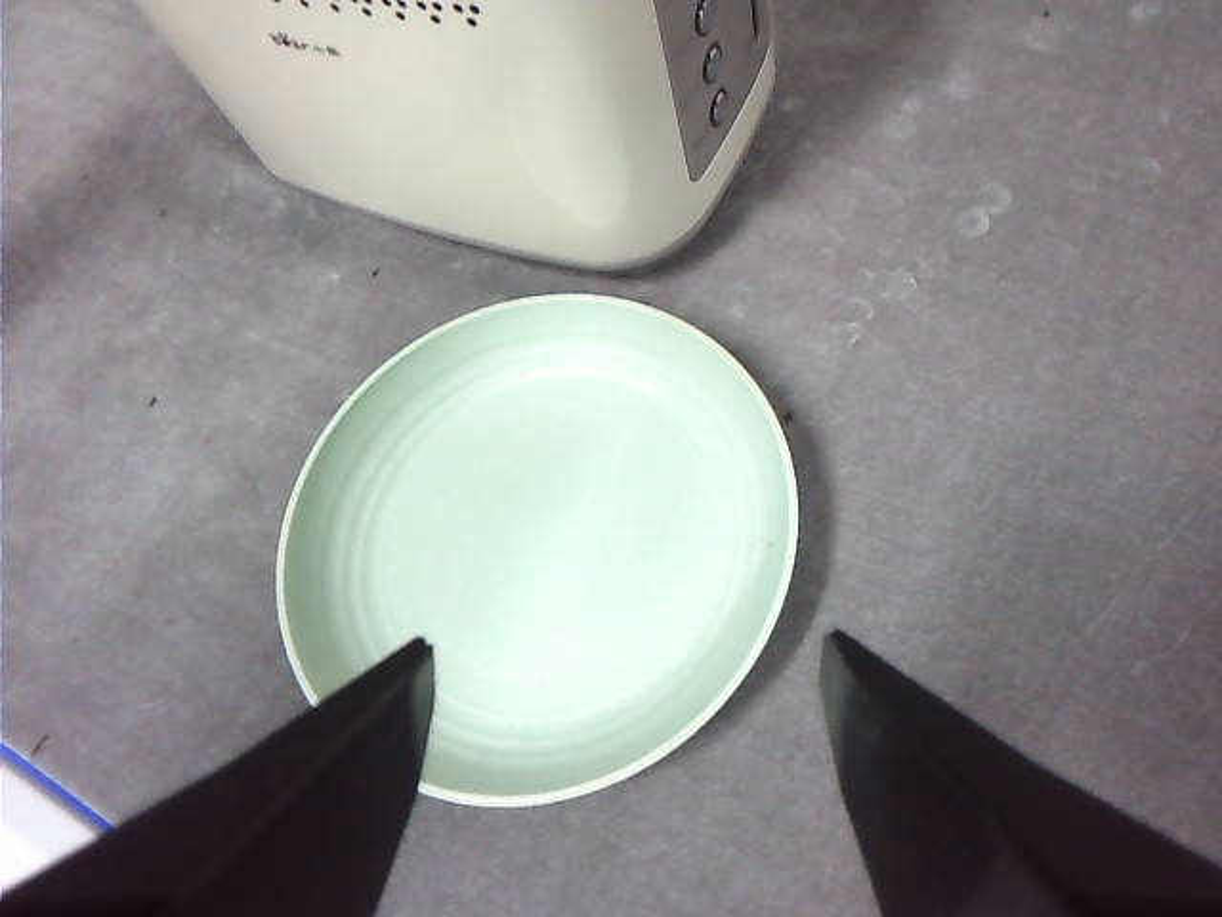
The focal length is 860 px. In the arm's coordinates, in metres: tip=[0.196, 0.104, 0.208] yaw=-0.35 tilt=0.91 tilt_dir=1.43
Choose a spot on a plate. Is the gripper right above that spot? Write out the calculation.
Plate: at (554, 495)
Spot straight below the gripper: (770, 824)
Offset right in the image ≈ -0.077 m
Offset up in the image ≈ 0.122 m
Image right, in the arm's axes = (cos(yaw), sin(yaw)) = (cos(-0.35), sin(-0.35)) = (0.939, -0.343)
Image up, in the arm's axes = (-sin(yaw), cos(yaw)) = (0.343, 0.939)
Move = offset right × image right + offset up × image up = -0.077 × (0.939, -0.343) + 0.122 × (0.343, 0.939) = (-0.030, 0.141) m
Target = tip + move = (0.196, 0.104) + (-0.030, 0.141) = (0.166, 0.245) m
Distance to move = √((-0.030)² + 0.141²) = 0.144 m
Lined up (within 0.02 m)? 0.144 ≥ 0.02, so no
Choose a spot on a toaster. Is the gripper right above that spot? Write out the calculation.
Toaster: at (569, 132)
Spot straight below the gripper: (770, 824)
Offset right in the image ≈ -0.043 m
Offset up in the image ≈ 0.211 m
Image right, in the arm's axes = (cos(yaw), sin(yaw)) = (cos(-0.35), sin(-0.35)) = (0.939, -0.343)
Image up, in the arm's axes = (-sin(yaw), cos(yaw)) = (0.343, 0.939)
Move = offset right × image right + offset up × image up = -0.043 × (0.939, -0.343) + 0.211 × (0.343, 0.939) = (0.032, 0.213) m
Target = tip + move = (0.196, 0.104) + (0.032, 0.213) = (0.228, 0.317) m
Distance to move = √(0.032² + 0.213²) = 0.215 m
Lined up (within 0.02 m)? 0.215 ≥ 0.02, so no
